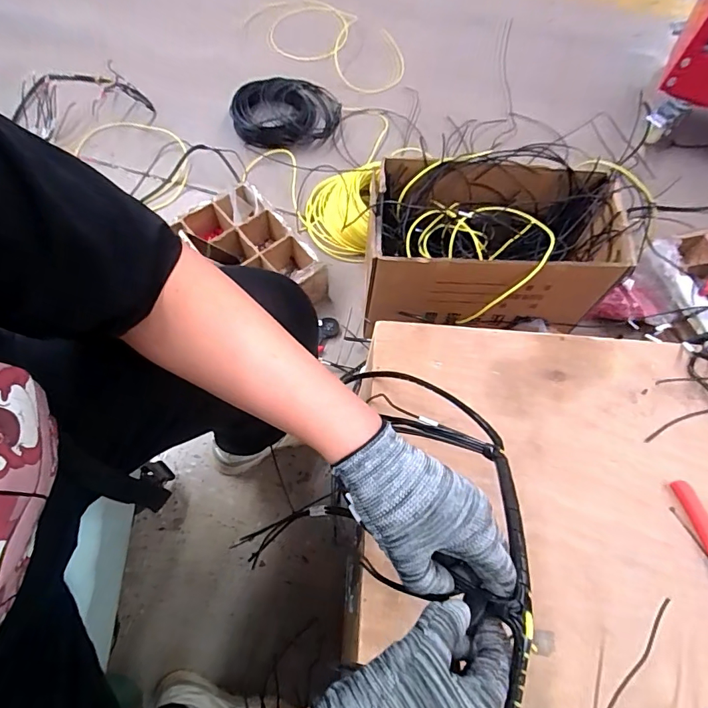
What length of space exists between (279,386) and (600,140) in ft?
3.925

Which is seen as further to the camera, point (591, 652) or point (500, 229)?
point (500, 229)

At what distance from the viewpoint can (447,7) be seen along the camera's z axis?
134.1cm

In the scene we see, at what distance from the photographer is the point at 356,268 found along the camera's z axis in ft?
3.246

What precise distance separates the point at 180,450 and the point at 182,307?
559mm

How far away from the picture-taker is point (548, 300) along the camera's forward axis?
2.683 ft

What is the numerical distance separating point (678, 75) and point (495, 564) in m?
1.265

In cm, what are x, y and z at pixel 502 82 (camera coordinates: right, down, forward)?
(38.3, -70.6, 135.2)

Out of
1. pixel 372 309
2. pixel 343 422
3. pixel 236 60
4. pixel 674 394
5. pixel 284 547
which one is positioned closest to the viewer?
pixel 343 422

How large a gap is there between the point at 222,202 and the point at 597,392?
767mm

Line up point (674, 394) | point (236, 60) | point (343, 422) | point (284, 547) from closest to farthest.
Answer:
point (343, 422), point (674, 394), point (284, 547), point (236, 60)

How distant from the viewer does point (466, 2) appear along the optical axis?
131.6 cm

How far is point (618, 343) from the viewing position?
24.01 inches

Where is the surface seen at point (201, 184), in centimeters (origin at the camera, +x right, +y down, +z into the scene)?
(-36.4, -38.2, 107.9)

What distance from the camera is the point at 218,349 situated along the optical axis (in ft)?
1.008

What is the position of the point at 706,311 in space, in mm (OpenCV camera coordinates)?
(615, -63, 869)

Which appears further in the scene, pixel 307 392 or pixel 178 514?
pixel 178 514

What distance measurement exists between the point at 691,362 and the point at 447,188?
0.458 metres

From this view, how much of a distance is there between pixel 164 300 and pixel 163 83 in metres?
1.314

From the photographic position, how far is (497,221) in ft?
2.731

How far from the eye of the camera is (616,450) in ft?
1.778

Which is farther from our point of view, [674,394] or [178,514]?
[178,514]

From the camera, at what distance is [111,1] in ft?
4.649
